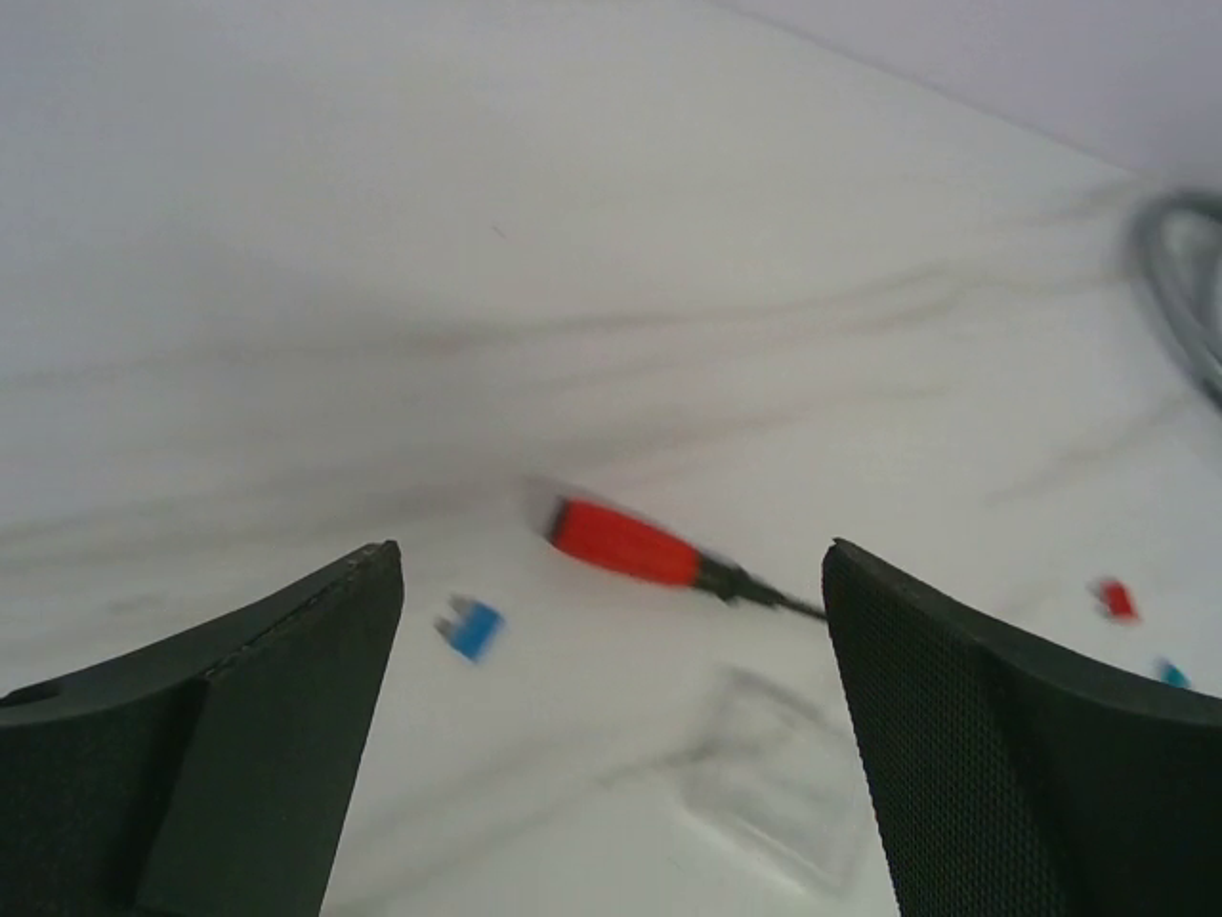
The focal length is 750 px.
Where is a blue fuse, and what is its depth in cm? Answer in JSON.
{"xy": [478, 621], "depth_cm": 27.4}
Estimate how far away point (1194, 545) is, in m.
0.400
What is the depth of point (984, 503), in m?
0.368
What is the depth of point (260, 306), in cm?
29.9
